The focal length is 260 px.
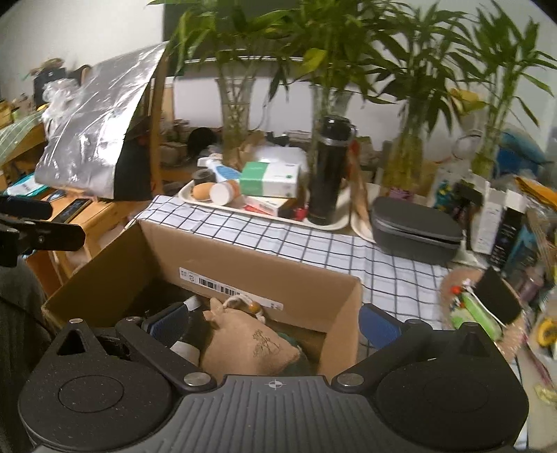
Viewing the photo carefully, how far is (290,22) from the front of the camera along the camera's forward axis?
16.63 inches

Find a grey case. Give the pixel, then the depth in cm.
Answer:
(414, 227), 45.8 cm

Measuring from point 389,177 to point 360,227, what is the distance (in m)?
0.19

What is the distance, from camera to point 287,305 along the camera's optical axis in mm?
266

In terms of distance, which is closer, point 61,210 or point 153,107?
point 61,210

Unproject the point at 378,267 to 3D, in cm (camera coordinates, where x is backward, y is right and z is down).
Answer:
(-48.1, 20.1, 4.7)

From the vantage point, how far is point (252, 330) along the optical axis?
0.757ft

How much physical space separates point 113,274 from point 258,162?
0.46 metres

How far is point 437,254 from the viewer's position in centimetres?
46.2

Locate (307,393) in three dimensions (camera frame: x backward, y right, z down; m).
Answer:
(-0.053, 0.008, 0.034)

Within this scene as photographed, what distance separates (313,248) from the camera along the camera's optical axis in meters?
0.52

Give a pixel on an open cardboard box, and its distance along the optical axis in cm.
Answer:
(244, 265), 25.8 cm

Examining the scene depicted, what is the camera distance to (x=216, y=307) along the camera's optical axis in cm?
28.4

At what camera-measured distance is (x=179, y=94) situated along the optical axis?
3.935 ft

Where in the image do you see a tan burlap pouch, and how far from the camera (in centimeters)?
(247, 342), 22.2 centimeters

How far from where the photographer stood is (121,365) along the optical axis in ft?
0.18

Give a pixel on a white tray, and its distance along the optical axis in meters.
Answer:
(209,204), 0.603 meters

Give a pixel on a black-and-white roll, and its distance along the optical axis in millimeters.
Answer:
(188, 348), 232 millimeters

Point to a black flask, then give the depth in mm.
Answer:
(327, 174), 516 mm

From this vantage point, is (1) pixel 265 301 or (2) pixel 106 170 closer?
(1) pixel 265 301

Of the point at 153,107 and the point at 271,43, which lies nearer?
the point at 271,43

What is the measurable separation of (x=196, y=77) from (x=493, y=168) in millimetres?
1352

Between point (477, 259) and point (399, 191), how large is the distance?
27.2cm
